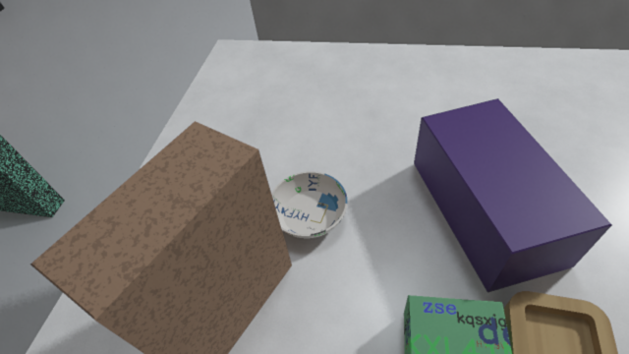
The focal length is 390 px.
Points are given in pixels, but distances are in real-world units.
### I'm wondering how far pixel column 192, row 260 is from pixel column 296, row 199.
15.0 cm

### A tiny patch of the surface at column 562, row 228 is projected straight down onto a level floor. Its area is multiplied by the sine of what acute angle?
90°

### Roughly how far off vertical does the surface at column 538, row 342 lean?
90°

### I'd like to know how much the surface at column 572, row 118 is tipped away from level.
0°

